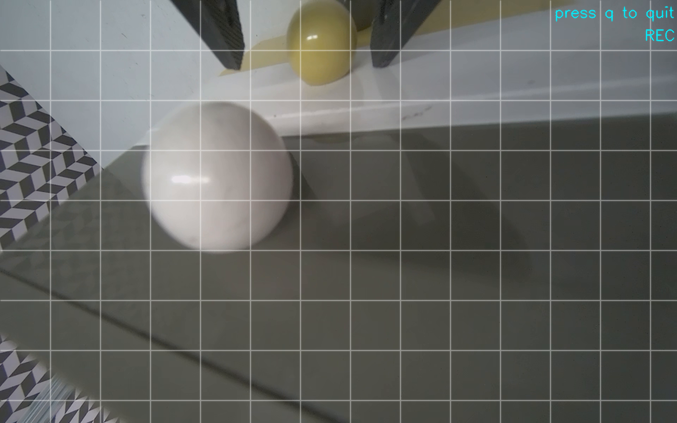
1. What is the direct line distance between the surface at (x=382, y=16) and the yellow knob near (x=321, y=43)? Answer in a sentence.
It comes to 0.024 m.
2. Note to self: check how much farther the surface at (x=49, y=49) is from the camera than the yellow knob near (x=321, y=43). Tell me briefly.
0.208 m.
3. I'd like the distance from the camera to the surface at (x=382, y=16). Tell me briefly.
Around 0.081 m.
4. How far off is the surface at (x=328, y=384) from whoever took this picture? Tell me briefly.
Somewhere near 0.036 m.
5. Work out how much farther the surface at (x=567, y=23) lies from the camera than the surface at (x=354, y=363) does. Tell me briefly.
Roughly 0.040 m farther from the camera.
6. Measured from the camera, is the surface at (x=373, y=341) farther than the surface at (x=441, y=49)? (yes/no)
No.
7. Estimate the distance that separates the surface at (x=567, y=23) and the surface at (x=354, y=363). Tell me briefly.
Best guess: 0.115 m.
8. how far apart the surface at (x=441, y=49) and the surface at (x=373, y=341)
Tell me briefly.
approx 0.099 m
